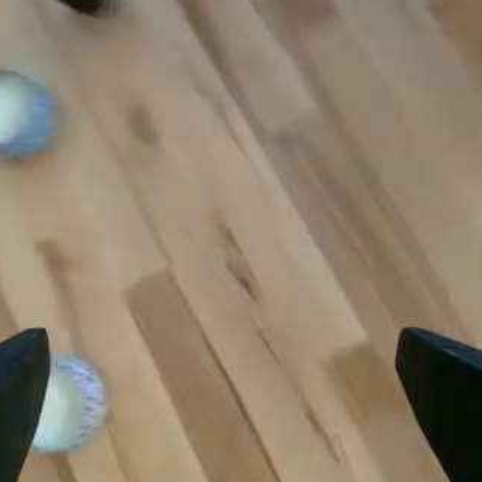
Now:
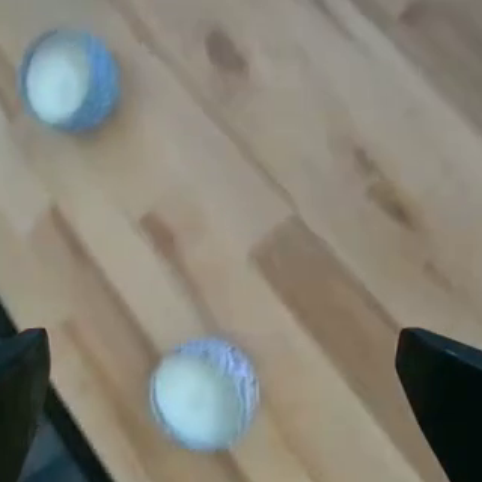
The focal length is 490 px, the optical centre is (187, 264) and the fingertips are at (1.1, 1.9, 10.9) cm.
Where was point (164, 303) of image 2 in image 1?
[44, 316]
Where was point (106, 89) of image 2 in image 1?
[40, 131]
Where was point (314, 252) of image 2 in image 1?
[176, 301]
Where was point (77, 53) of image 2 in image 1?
[23, 96]
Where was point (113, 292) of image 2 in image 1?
[1, 297]
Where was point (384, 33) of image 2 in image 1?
[262, 148]
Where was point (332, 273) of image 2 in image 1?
[186, 321]
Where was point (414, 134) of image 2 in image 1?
[269, 228]
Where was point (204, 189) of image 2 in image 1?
[101, 229]
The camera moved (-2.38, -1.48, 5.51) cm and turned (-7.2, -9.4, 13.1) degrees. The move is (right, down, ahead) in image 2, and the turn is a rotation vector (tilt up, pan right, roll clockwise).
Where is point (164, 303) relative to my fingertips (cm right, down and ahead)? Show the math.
Same point in image 1: (44, 316)
Lens distortion: small
With the camera's turn undone = (44, 316) rotated by (7.2, 9.4, -13.1) degrees = (136, 275)
Shift in x = 136 − 164 = -28 px
Pixels from centre = 136 − 187 = -51 px
Depth = (focal length × move right − pixels from centre × move ahead) / shift = (490 × (-2.38) − (-51) × 5.51) / (-28) = (-1166.2 − (-281.01)) / (-28) = -885.19 / (-28) = 31.6 cm
Right of the camera = (x − centre x) × depth / focal length = (164 − 187) × 31.6 / 490 = -1.5 cm
Down from the camera = (y − centre y) × depth / focal length = (303 − 264) × 31.6 / 490 = 2.5 cm
From the fingertips = (right, down, depth) − fingertips = (-1.5, 2.5, 31.6) − (1.1, 1.9, 10.9) = (-2.6, 0.6, 20.7) cm
Between the fingers? no
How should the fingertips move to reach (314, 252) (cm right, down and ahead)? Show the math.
Same point in image 1: (176, 301)
Lens distortion: small
With the camera's turn undone = (176, 301) rotated by (7.2, 9.4, -13.1) degrees = (258, 232)
Shift in x = 258 − 314 = -56 px
Pixels from centre = 258 − 187 = 71 px
Depth = (focal length × move right − pixels from centre × move ahead) / shift = (490 × (-2.38) − 71 × 5.51) / (-56) = (-1166.2 − 391.21) / (-56) = -1557.41 / (-56) = 27.8 cm
Right of the camera = (x − centre x) × depth / focal length = (314 − 187) × 27.8 / 490 = 7.2 cm
Down from the camera = (y − centre y) × depth / focal length = (252 − 264) × 27.8 / 490 = -0.7 cm
From the fingertips = (right, down, depth) − fingertips = (7.2, -0.7, 27.8) − (1.1, 1.9, 10.9) = (6.1, -2.6, 16.9) cm
Between the fingers? no
